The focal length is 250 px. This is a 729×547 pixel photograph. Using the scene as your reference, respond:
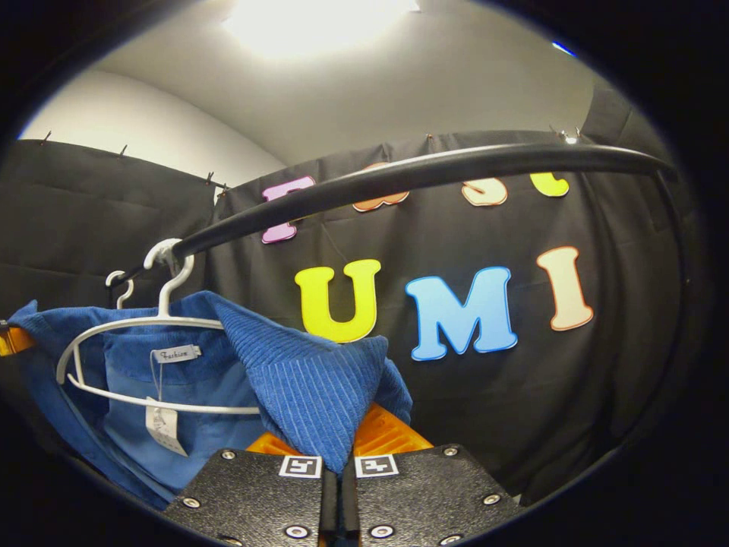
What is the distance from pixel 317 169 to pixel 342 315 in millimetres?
740

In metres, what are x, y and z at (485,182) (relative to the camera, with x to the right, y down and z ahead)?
(0.458, -0.379, 0.762)

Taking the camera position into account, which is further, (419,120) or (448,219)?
(419,120)

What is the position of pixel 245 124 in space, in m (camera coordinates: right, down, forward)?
(-1.135, -1.737, 1.783)

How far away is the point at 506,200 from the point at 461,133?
0.435 meters

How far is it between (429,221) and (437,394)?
630 millimetres

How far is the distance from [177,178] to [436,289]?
1340 millimetres

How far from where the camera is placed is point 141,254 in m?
0.654

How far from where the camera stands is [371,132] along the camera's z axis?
2103mm

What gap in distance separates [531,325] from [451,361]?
0.284 m

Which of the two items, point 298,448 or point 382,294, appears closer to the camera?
point 298,448

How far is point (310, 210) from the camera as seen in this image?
131 millimetres

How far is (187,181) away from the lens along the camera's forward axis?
37.26 inches

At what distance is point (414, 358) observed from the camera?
26.97 inches

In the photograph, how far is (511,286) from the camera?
65.4cm

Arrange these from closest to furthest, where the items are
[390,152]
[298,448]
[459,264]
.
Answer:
1. [298,448]
2. [459,264]
3. [390,152]

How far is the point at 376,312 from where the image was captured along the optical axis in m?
0.752

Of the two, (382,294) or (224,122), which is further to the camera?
(224,122)

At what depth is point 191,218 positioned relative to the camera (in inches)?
36.42

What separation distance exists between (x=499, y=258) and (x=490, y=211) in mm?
192

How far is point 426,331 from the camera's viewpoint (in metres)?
0.699

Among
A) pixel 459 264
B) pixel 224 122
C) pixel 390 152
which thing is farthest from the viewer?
pixel 224 122

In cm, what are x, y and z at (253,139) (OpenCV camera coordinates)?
(-113.5, -165.2, 202.1)
